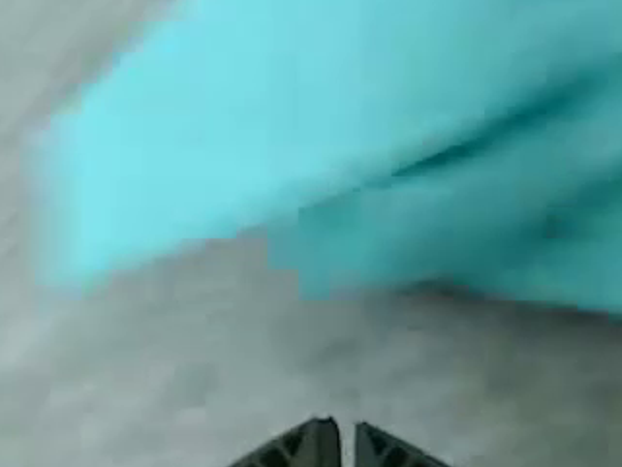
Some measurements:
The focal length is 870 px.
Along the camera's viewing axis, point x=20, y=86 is 0.267 meters out.
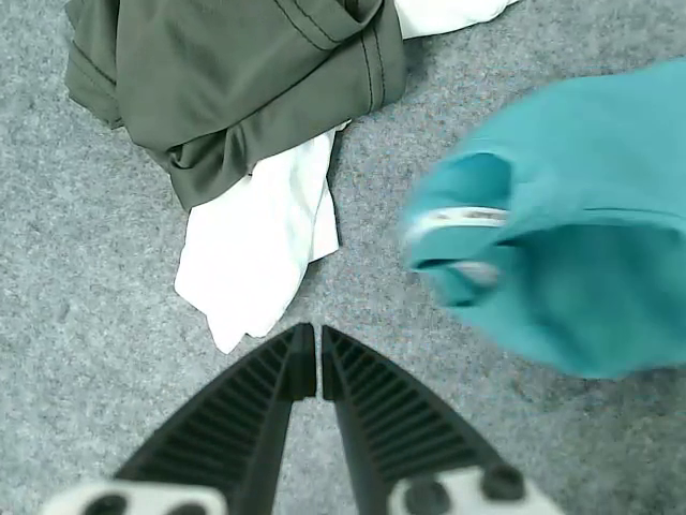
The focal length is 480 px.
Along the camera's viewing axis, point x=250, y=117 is 0.220 meters out.
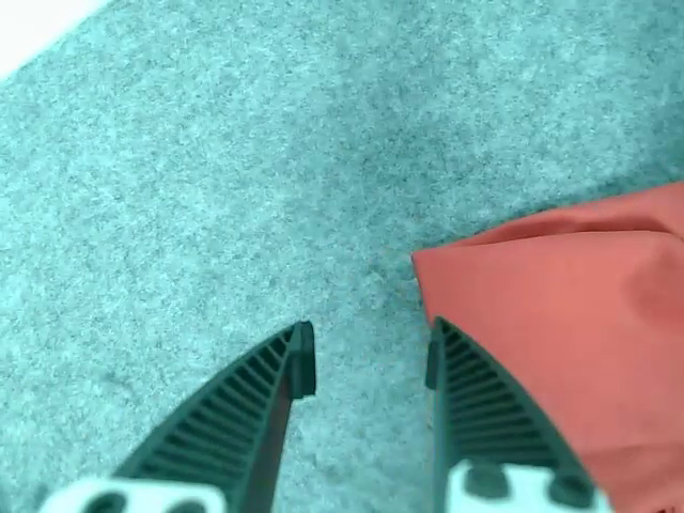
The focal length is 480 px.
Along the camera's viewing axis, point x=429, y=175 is 0.251 meters out.
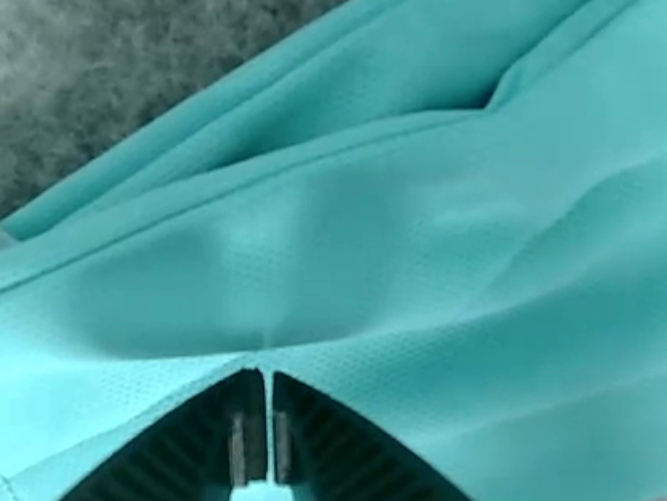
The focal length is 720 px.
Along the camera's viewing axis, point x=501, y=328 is 0.145 meters out.
